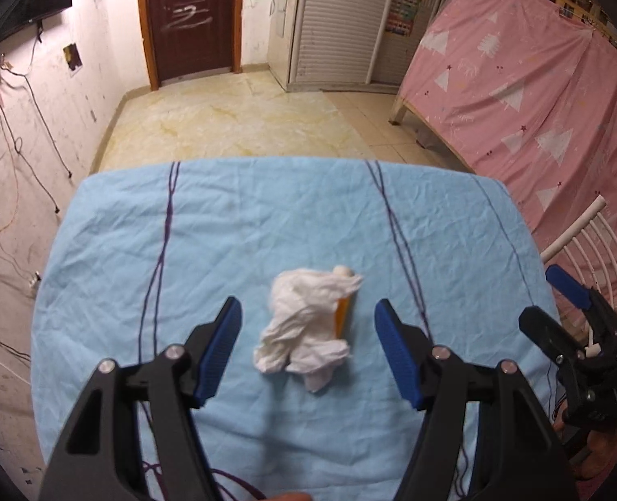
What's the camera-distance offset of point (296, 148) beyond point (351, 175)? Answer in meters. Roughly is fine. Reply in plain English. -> It's 1.1 m farther away.
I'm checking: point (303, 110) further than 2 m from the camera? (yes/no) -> No
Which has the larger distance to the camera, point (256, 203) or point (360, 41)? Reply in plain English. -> Point (360, 41) is further away.
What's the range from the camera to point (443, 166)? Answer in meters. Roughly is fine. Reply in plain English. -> 1.5 m.
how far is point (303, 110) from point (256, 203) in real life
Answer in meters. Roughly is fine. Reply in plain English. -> Close to 1.7 m.
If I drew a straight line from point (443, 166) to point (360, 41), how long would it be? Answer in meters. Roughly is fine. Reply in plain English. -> 1.2 m
